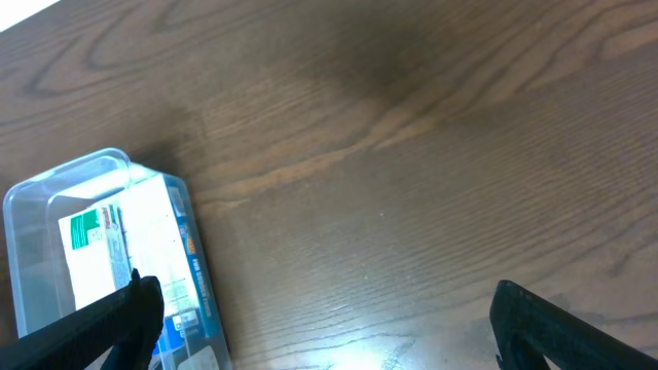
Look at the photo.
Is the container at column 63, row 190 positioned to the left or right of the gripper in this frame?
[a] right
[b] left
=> [b]
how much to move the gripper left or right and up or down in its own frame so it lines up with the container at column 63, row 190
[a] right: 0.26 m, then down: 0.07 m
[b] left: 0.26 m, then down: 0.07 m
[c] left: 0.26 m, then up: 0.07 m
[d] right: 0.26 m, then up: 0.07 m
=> [b]
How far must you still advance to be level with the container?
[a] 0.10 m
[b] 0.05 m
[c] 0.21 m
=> [c]
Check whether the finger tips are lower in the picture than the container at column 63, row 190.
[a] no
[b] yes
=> [b]
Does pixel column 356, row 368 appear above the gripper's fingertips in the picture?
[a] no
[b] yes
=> [a]
